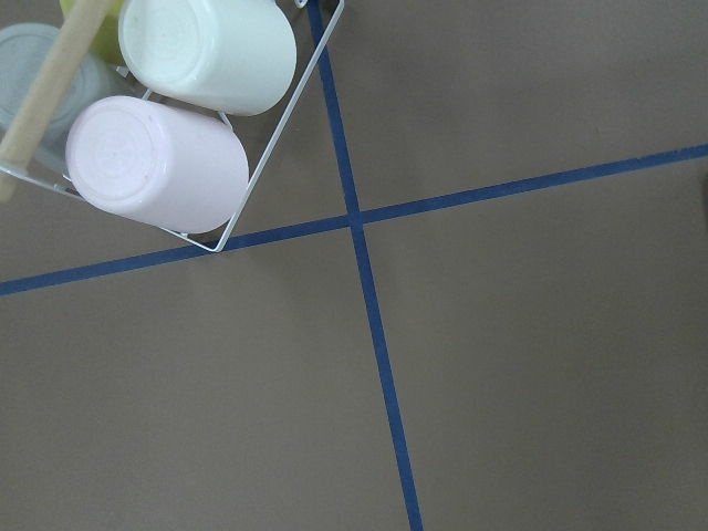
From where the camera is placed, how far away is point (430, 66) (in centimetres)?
41.3

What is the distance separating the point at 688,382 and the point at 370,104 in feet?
1.12

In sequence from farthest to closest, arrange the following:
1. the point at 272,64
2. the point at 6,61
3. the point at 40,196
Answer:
the point at 40,196 → the point at 272,64 → the point at 6,61

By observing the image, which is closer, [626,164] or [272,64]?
[272,64]

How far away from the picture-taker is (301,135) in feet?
1.35

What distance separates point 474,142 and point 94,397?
14.32 inches

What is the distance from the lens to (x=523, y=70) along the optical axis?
0.41 metres

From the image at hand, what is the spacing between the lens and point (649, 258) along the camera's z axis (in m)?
0.41

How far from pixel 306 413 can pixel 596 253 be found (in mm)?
265

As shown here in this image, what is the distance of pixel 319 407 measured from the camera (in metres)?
0.41

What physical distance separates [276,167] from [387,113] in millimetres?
99

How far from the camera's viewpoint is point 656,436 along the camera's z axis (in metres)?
0.41

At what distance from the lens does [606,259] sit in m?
0.41

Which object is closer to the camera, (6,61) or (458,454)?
(6,61)

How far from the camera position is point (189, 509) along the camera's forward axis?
0.41m

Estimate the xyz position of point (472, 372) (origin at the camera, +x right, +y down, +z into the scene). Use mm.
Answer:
(94, 83, 411)

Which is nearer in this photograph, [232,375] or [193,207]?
[193,207]

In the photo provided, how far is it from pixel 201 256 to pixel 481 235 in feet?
0.73

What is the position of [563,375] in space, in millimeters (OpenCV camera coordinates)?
(167, 86, 412)

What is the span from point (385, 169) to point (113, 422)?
0.965ft

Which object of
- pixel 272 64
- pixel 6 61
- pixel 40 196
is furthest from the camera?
pixel 40 196

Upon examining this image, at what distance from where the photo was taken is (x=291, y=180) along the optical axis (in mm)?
411

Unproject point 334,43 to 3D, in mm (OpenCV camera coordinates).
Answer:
(-16, -180, 413)
